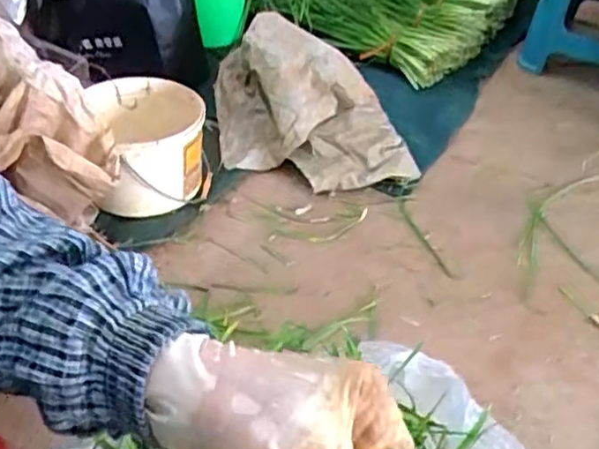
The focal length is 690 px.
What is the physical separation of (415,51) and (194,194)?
0.485 meters

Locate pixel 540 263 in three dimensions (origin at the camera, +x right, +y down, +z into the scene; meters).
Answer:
(0.359, 0.058, 1.031)

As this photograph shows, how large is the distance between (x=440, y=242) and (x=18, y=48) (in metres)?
0.721

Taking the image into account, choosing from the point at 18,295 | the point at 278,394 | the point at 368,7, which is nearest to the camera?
the point at 278,394

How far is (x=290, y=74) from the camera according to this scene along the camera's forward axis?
1.117 metres

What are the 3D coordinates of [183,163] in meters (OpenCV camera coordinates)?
(-0.181, -0.095, 1.075)

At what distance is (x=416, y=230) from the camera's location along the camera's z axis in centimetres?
110.4

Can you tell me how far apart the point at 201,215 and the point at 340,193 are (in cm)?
23.6

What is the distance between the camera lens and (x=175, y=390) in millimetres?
256

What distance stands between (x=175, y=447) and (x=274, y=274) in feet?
2.606

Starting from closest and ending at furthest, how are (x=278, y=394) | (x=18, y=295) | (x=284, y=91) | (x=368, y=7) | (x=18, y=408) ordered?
(x=278, y=394) → (x=18, y=295) → (x=18, y=408) → (x=284, y=91) → (x=368, y=7)

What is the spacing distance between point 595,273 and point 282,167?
1.724 feet

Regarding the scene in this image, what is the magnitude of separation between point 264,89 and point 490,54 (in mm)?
501

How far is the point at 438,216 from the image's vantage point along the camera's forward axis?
1139 mm

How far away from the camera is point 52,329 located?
26.9 cm

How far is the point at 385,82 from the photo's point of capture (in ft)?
4.417

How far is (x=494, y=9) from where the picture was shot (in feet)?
4.211

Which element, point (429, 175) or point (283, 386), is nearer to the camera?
point (283, 386)

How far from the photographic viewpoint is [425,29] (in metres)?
1.253

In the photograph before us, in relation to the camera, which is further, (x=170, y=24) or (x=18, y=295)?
(x=170, y=24)

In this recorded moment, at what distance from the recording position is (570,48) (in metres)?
1.309

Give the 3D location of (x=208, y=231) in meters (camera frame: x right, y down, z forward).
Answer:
(-0.146, 0.011, 1.107)

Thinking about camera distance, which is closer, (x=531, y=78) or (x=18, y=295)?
(x=18, y=295)
